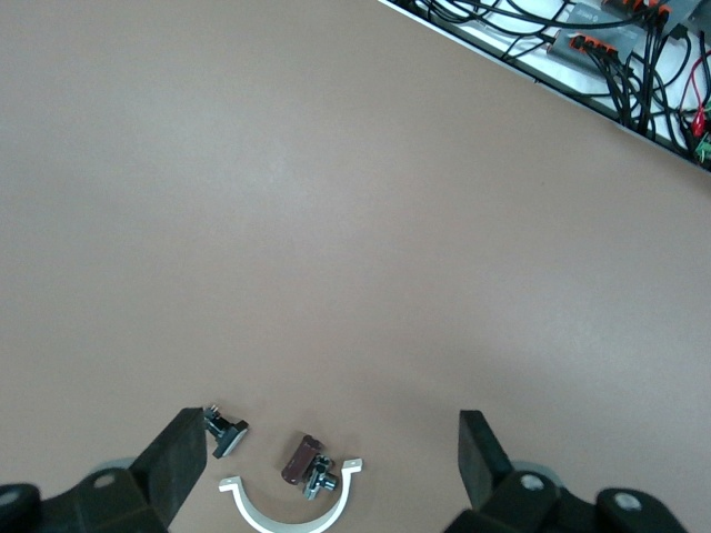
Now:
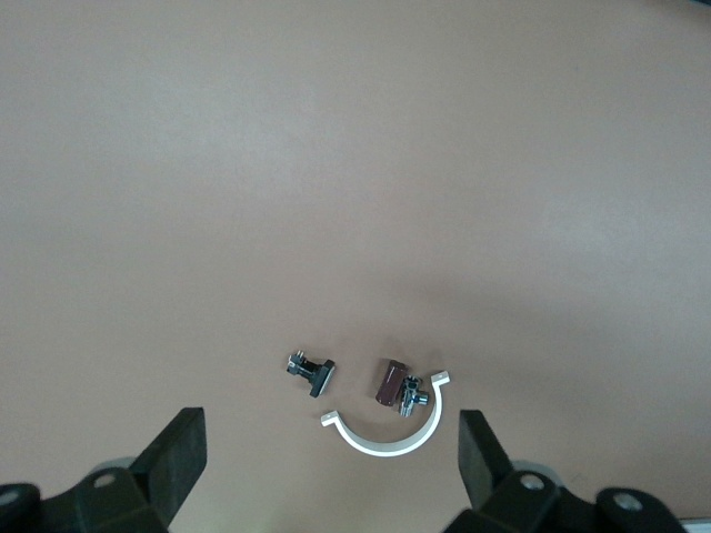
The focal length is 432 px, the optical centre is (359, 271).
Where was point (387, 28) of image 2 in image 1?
[368, 108]
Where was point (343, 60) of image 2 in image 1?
[320, 128]
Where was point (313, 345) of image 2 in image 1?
[230, 402]
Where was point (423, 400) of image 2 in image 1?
[330, 485]
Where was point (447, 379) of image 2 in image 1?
[359, 467]
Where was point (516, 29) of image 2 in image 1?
[490, 135]
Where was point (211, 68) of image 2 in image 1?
[192, 109]
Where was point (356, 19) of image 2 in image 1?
[340, 94]
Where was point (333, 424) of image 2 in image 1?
[231, 491]
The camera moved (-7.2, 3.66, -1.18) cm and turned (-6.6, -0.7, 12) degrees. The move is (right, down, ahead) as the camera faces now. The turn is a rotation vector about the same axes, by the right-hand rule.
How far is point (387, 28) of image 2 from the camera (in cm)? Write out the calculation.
Match in image 1: (368, 108)
Lens distortion: small
Without the rotation = (368, 108) rotated by (6.6, 0.7, -12) degrees = (333, 50)
Shift in x = 333 − 387 = -54 px
Pixels from centre = 333 − 359 = -26 px
Depth = (focal length × move right − pixels from centre × move ahead) / shift = (432 × (-7.2) − (-26) × (-1.18)) / (-54) = (-3110.4 − 30.68) / (-54) = -3141.08 / (-54) = 58.2 cm
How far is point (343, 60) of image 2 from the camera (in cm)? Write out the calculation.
Match in image 1: (320, 128)
Lens distortion: small
Without the rotation = (320, 128) rotated by (6.6, 0.7, -12) degrees = (288, 82)
Shift in x = 288 − 343 = -55 px
Pixels from centre = 288 − 359 = -71 px
Depth = (focal length × move right − pixels from centre × move ahead) / shift = (432 × (-7.2) − (-71) × (-1.18)) / (-55) = (-3110.4 − 83.78) / (-55) = -3194.18 / (-55) = 58.1 cm
